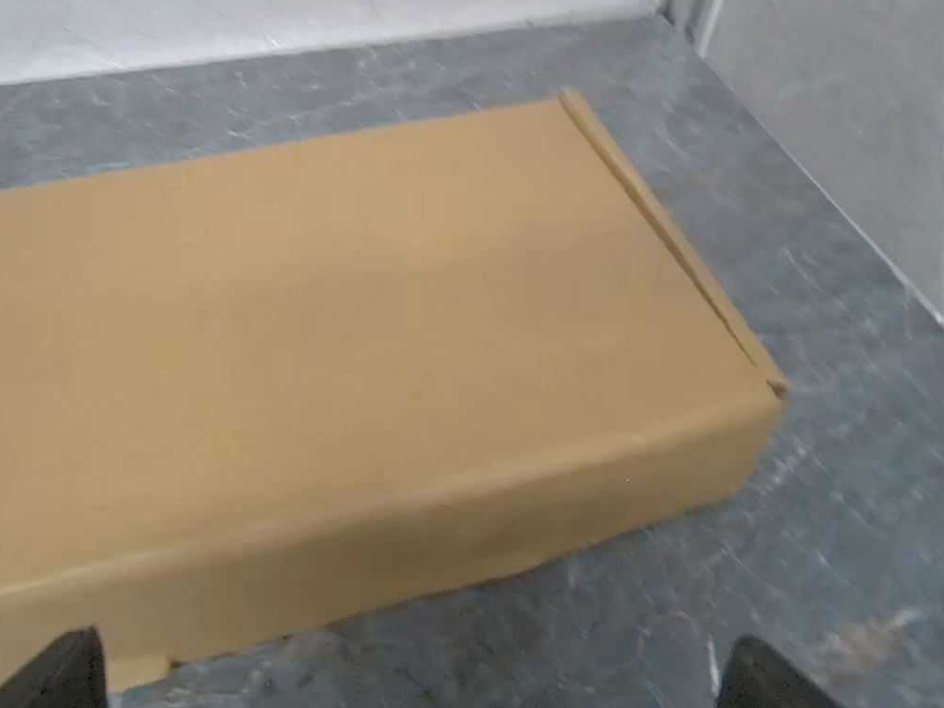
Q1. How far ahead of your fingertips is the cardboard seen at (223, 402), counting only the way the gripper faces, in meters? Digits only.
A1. 0.09

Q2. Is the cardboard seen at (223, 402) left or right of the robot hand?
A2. left

